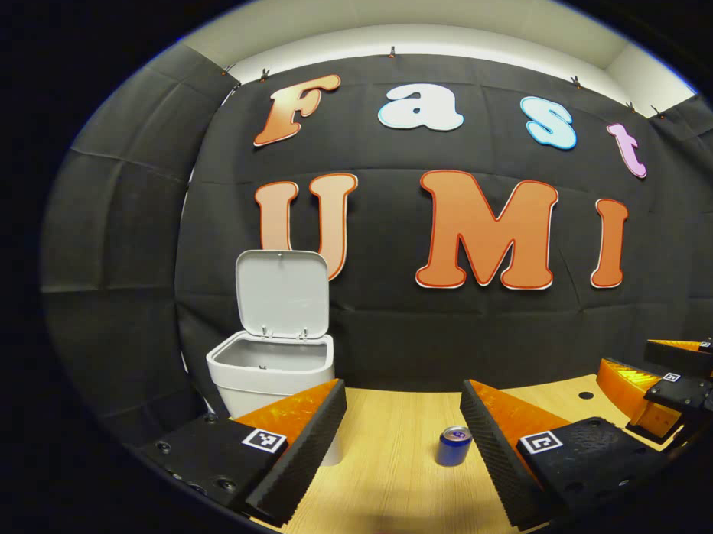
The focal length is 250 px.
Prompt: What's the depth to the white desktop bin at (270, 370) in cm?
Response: The white desktop bin at (270, 370) is at a depth of 33.9 centimetres.

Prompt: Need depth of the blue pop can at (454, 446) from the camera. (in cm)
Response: Seen from the camera, the blue pop can at (454, 446) lies at a depth of 32.1 centimetres.

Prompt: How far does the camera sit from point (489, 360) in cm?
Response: Point (489, 360) is at a depth of 59.6 centimetres.

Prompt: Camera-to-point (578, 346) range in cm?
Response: In this image, the depth of point (578, 346) is roughly 49.8 centimetres.

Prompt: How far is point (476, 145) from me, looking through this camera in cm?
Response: Seen from the camera, point (476, 145) lies at a depth of 52.7 centimetres.

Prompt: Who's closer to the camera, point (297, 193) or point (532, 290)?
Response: Comparing point (297, 193) and point (532, 290), the smaller distance from the camera belongs to point (532, 290).

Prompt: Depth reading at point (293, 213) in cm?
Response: Point (293, 213) appears at a camera distance of 68.3 centimetres.

